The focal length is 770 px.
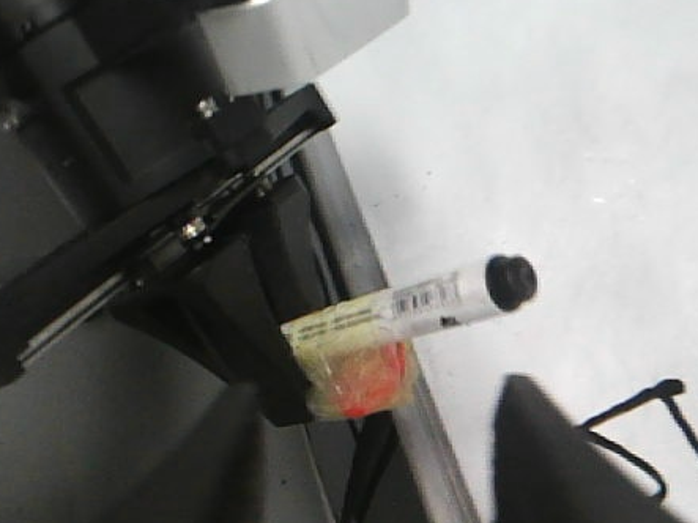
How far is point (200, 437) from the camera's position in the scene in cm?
9.3

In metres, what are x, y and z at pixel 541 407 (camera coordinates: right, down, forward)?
(0.025, 0.019, 0.101)

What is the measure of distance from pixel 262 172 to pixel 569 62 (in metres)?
0.17

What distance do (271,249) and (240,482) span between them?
6.03 inches

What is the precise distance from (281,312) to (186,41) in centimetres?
8.9

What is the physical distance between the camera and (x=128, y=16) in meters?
0.21

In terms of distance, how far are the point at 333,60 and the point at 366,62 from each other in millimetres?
246

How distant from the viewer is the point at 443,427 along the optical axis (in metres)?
0.33

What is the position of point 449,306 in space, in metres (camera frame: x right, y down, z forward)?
(0.027, 0.012, 0.207)

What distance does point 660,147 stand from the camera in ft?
0.98

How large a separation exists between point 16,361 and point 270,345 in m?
0.07

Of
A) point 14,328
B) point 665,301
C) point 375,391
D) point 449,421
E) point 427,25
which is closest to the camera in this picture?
point 14,328

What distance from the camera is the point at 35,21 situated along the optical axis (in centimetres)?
21.0

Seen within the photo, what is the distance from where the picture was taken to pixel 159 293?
233 mm

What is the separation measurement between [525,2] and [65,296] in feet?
0.87

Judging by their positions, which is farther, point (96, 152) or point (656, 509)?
point (96, 152)

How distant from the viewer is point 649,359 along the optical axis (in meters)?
0.28

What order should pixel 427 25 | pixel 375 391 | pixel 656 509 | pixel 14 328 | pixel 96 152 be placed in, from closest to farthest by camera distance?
pixel 656 509
pixel 14 328
pixel 96 152
pixel 375 391
pixel 427 25

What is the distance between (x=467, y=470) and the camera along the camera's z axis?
1.027ft

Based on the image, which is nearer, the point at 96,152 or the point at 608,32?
the point at 96,152

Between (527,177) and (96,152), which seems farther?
(527,177)

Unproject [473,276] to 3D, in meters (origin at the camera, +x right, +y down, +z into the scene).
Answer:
(0.033, 0.004, 0.203)

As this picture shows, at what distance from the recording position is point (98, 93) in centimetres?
21.3
